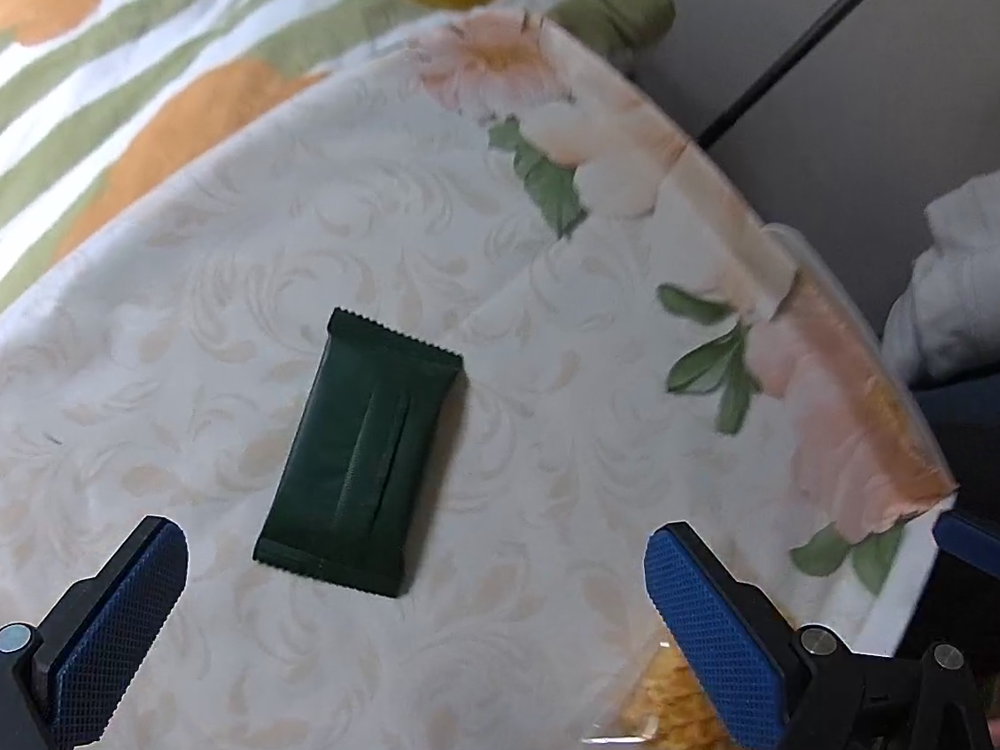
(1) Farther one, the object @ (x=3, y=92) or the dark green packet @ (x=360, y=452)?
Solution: The object @ (x=3, y=92).
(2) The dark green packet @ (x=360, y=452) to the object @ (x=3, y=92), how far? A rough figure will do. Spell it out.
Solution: Sixty-two centimetres.
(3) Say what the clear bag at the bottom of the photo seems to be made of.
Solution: It seems to be made of thin, transparent plastic.
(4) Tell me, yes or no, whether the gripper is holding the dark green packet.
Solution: No, the packet is lying on the cloth, not held by the gripper.
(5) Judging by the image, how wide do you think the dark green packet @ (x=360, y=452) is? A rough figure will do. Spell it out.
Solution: Five centimetres.
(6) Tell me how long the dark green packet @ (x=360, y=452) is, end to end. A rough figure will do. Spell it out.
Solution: Ten centimetres.
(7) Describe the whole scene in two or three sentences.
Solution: A dark green sealed packet lies on a pale cloth printed with beige swirls and with pink flowers and green leaves along its edge. Blue and black gripper fingers reach in from the bottom, and part of a clear bag with something golden-yellow inside shows near the right-hand finger. Behind the cloth is a fabric with green, white and orange patterning, beside a grey area.
